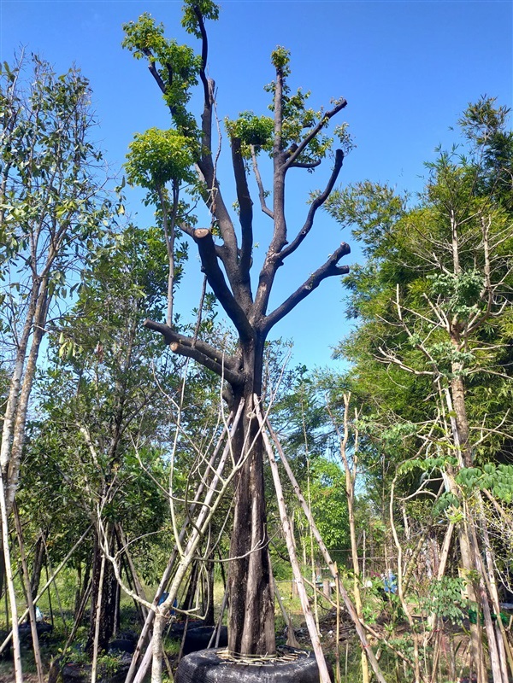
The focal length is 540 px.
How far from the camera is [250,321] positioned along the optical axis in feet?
16.2

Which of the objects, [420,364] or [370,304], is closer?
[420,364]

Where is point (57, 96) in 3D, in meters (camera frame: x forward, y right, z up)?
(4.25, -1.56, 1.92)

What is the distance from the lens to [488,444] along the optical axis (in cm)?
674

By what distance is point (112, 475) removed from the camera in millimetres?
4660

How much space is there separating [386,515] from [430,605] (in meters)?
2.06

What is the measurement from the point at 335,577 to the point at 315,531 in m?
0.42

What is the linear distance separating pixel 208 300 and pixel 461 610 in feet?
12.9

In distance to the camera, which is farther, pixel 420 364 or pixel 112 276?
pixel 420 364

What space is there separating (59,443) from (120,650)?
2.20m

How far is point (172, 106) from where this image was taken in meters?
5.12

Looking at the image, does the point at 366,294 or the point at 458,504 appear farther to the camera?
the point at 366,294

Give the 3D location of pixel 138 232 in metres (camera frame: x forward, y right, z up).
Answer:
(5.24, -1.14, 1.05)

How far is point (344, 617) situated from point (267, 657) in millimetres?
4039

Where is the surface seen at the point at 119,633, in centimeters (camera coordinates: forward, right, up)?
(666, -169, -359)

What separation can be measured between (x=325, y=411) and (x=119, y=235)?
535cm

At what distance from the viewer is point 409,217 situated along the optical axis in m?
7.96

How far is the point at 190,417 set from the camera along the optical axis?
19.5ft

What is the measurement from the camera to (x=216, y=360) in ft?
15.3

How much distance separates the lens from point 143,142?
426 centimetres

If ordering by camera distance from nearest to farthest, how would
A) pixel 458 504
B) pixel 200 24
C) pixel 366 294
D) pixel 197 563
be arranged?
pixel 458 504 < pixel 200 24 < pixel 197 563 < pixel 366 294

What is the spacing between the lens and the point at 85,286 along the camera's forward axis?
163 inches

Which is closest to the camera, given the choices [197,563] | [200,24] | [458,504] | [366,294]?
[458,504]
